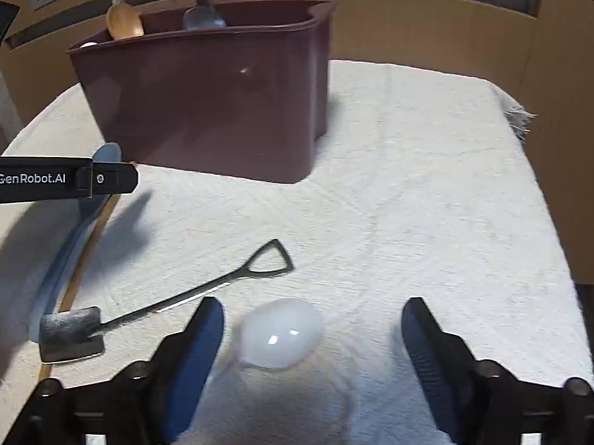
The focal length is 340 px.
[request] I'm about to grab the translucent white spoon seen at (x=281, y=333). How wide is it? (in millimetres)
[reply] 39 millimeters
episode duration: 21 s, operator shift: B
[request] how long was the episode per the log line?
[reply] The episode lasted 21 s.
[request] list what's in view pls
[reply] A dark maroon bin with utensils in it, a shovel-shaped utensil, a translucent white spoon, other long-handled utensils, a white cloth, cardboard, and black gripper parts.
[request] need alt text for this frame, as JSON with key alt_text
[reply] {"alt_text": "Black gripper fingers over a white cloth with a shovel-shaped utensil and a translucent spoon, near a maroon bin."}
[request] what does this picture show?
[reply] A wrist or gripper camera view of spoons and a small shovel-shaped utensil lying on a white cloth next to a dark maroon bin.
